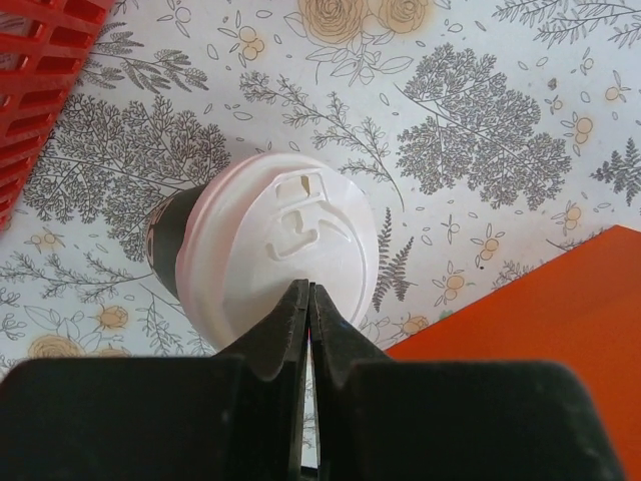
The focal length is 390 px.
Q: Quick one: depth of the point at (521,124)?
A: 25.1 cm
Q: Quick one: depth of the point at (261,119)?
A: 24.0 cm
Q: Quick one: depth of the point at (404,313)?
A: 29.2 cm
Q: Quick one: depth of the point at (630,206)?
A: 27.5 cm
